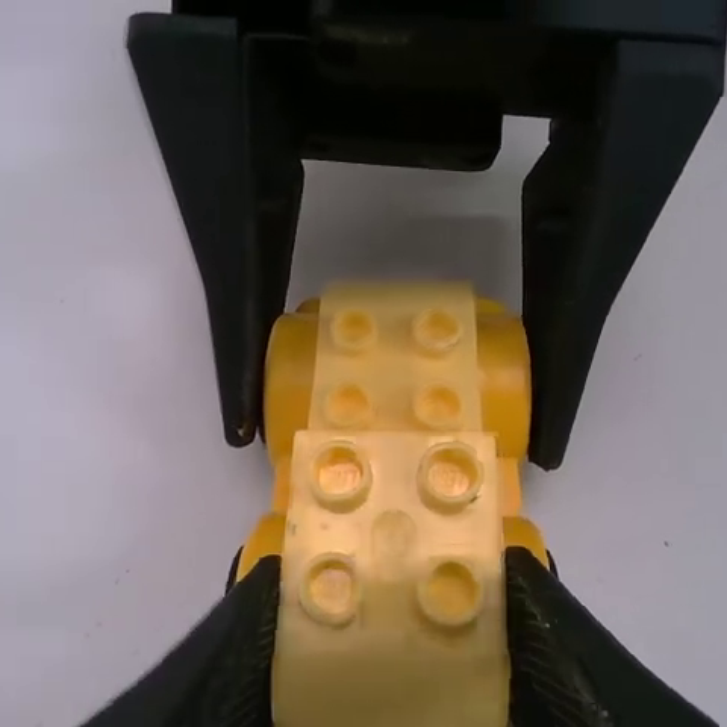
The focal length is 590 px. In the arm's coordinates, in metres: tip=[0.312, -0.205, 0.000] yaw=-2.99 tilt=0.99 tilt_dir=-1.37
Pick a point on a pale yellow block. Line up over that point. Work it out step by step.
Pale yellow block: pixel (391, 597)
Where the gripper would land: (396, 583)
Error right in the picture ≈ 0.000 m
Error up in the picture ≈ -0.004 m
Picture right, in the arm's axes = (cos(yaw), sin(yaw)) = (cos(-2.99), sin(-2.99)) = (-0.989, -0.151)
Picture up, in the arm's axes = (-sin(yaw), cos(yaw)) = (0.151, -0.989)
Move = error right * picture right + error up * picture up = 0.000 * (-0.989, -0.151) + (-0.004) * (0.151, -0.989) = (-0.001, 0.004) m
Goal = tip + move = (0.312, -0.205) + (-0.001, 0.004) = (0.311, -0.201) m
Distance to move = sqrt((-0.001)^2 + 0.004^2) = 0.004 m
Lined up before the move (within 0.02 m)? 0.004 < 0.02, so yes
